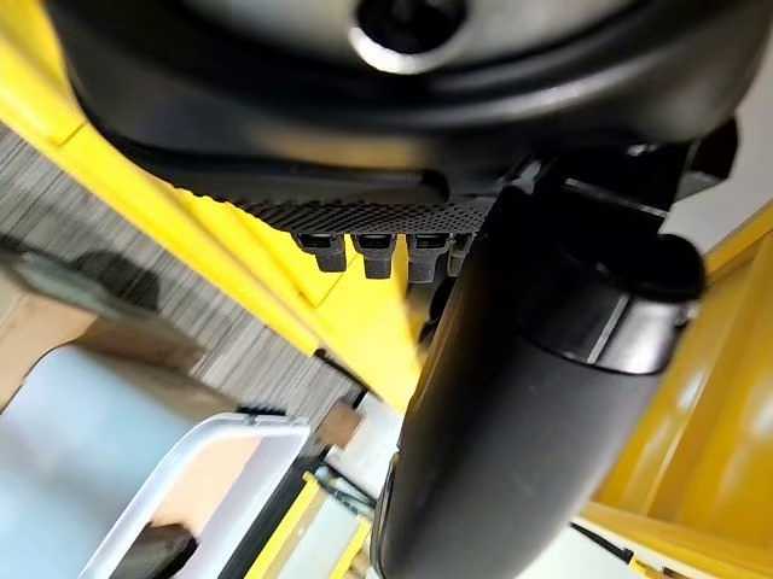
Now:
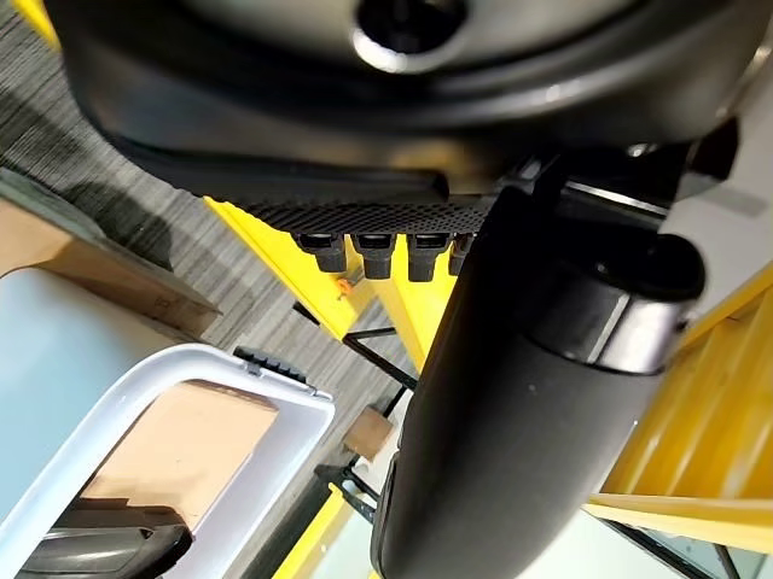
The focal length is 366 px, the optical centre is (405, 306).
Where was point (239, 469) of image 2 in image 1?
[233, 485]
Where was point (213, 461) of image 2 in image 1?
[212, 481]
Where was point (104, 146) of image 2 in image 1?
[105, 219]
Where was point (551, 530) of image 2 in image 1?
on the gripper
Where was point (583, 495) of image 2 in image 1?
on the gripper
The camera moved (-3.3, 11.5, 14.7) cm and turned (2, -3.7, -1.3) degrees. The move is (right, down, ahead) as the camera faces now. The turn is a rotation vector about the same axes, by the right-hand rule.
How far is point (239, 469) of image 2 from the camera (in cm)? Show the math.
Same point in image 1: (233, 485)
Lens distortion: small
Corrected for the turn = (233, 485) rotated by (-2, 3.7, 1.3) degrees = (254, 492)
Disparity in y = 492 - 469 = 23 px
Pixels from centre = 492 - 306 = 186 px
Depth = (focal length · move down - pixels from centre · move ahead) / disparity = (366 · 11.5 - 186 · 14.7) / 23 = (4209 - 2734.2) / 23 = 1474.8 / 23 = 64.1 cm
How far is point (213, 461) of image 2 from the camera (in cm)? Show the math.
Same point in image 1: (212, 481)
Lens distortion: small
Corrected for the turn = (212, 481) rotated by (-2, 3.7, 1.3) degrees = (234, 487)
Disparity in y = 487 - 461 = 26 px
Pixels from centre = 487 - 306 = 181 px
Depth = (focal length · move down - pixels from centre · move ahead) / disparity = (366 · 11.5 - 181 · 14.7) / 26 = (4209 - 2660.7) / 26 = 1548.3 / 26 = 59.5 cm
